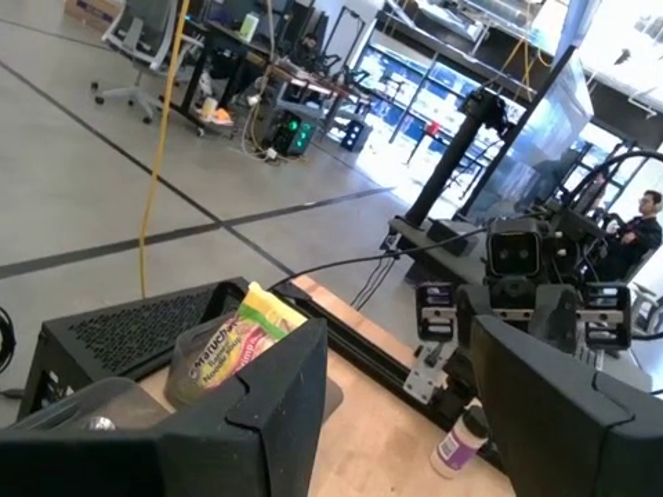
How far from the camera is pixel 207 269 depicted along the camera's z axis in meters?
2.465

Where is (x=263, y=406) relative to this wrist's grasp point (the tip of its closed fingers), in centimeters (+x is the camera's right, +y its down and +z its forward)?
(-2.6, 0.2, -4.4)

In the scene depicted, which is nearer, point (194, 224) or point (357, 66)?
point (194, 224)

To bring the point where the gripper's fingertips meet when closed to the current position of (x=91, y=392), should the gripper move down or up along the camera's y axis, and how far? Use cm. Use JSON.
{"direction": "down", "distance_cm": 11.7}

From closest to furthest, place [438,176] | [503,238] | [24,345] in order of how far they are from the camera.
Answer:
[503,238] < [438,176] < [24,345]

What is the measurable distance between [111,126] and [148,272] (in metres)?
1.866

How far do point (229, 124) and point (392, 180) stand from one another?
2.098 meters

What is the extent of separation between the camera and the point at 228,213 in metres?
3.185

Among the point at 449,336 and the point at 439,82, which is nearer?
the point at 449,336

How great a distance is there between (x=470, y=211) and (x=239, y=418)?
1050 mm

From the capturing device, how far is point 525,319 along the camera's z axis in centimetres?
38.8

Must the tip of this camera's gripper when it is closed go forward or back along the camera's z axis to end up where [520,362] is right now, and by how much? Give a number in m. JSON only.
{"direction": "back", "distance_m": 0.031}

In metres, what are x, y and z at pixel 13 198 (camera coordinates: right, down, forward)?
(-1.529, -0.243, 2.217)

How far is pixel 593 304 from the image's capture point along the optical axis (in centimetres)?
37.3

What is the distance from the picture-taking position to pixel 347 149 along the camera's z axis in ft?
19.348

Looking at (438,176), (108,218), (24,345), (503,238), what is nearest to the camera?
(503,238)

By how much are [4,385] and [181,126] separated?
3405 millimetres

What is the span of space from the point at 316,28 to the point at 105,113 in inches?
98.66

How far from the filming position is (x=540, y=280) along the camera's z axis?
1.319ft

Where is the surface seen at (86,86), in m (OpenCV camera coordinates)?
(-2.137, -1.420, 4.008)

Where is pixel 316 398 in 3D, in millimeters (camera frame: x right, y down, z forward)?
(-3, 30, 90)

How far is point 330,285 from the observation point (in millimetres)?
2975

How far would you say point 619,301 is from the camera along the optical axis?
0.365 m

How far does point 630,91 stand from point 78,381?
17.258ft

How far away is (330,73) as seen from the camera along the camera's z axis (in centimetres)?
533.8

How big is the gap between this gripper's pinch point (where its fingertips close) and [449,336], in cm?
34.3

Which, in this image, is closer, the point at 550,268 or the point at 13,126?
the point at 550,268
